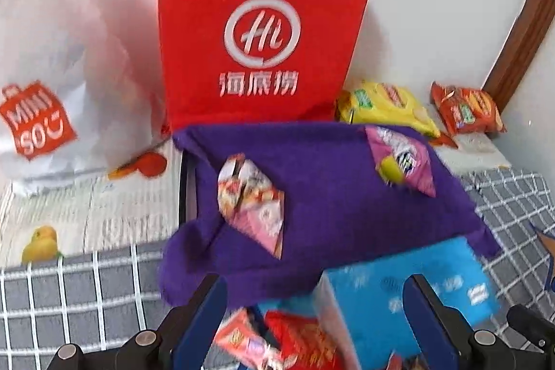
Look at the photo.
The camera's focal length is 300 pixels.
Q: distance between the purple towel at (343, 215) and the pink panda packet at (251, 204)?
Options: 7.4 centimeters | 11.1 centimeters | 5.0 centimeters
11.1 centimeters
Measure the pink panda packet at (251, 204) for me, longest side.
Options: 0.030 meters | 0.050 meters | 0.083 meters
0.083 meters
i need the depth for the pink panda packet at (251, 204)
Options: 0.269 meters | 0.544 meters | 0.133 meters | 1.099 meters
0.269 meters
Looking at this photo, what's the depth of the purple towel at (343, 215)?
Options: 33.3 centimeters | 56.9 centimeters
33.3 centimeters
